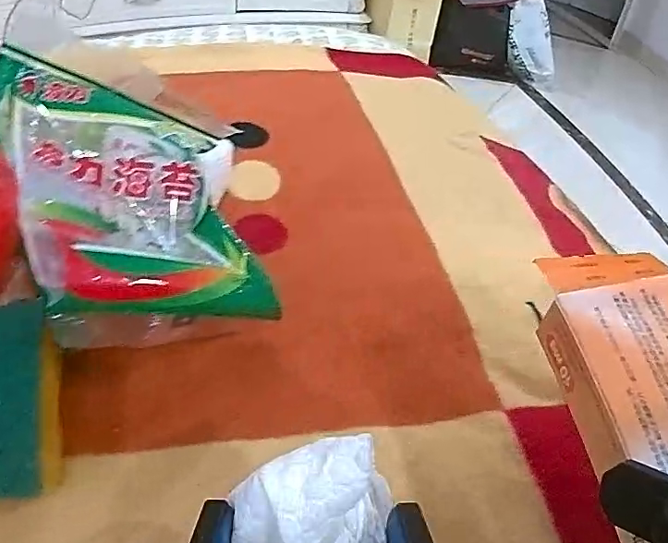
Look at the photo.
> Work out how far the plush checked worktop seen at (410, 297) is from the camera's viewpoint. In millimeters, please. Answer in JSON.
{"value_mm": 270}
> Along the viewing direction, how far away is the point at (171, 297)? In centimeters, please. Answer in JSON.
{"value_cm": 18}
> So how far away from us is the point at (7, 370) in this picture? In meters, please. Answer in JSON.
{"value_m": 0.16}
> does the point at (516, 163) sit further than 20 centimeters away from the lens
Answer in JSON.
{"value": true}
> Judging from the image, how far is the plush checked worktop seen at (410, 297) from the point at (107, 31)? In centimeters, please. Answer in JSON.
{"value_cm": 164}
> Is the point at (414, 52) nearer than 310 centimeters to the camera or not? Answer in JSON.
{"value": true}
